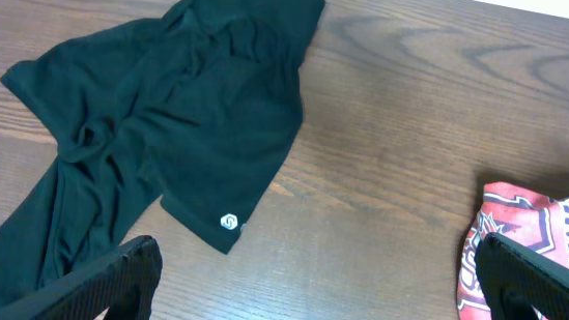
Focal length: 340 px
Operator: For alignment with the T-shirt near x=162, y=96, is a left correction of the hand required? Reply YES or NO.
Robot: YES
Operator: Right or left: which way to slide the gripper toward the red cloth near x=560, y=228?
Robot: Confirmed: right.
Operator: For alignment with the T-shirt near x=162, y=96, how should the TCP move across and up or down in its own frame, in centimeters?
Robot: To center the T-shirt near x=162, y=96 on the tool axis, the gripper moves 20.4 cm left and 7.5 cm down.
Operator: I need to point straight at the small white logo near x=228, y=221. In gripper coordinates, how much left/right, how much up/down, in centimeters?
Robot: It's 10.5 cm left and 18.8 cm down in the gripper's frame.
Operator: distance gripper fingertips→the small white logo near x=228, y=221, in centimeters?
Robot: 31.6 cm, roughly.
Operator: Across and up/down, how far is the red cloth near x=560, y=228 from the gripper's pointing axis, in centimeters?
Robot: To line the gripper up with the red cloth near x=560, y=228 in its own frame, it should move 24.2 cm right and 16.0 cm down.
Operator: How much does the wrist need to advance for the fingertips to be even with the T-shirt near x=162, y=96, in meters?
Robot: The T-shirt near x=162, y=96: 0.339 m.
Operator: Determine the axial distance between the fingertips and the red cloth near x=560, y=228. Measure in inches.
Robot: Still 7.4 in.
